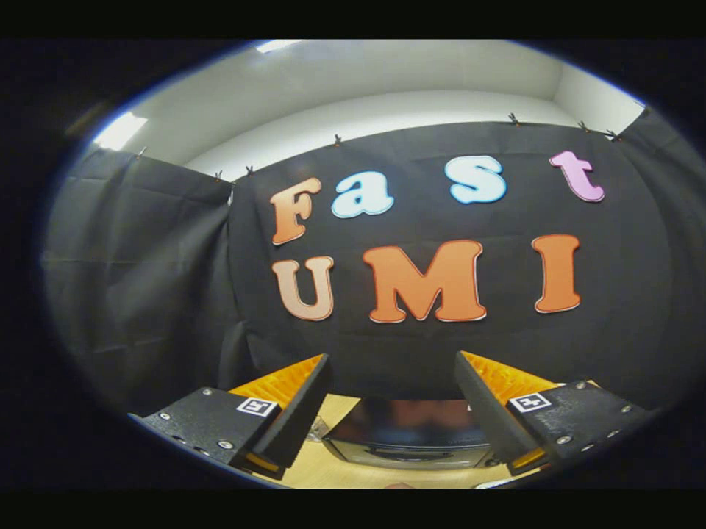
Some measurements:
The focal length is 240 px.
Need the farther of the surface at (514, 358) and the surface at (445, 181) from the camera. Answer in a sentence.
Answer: In this photo, of the surface at (514, 358) and the surface at (445, 181), the more distant one is the surface at (445, 181).
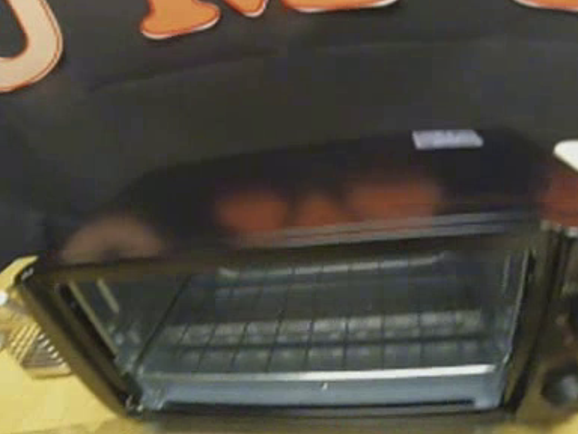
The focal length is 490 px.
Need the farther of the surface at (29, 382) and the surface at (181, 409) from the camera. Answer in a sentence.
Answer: In this photo, of the surface at (29, 382) and the surface at (181, 409), the more distant one is the surface at (29, 382).
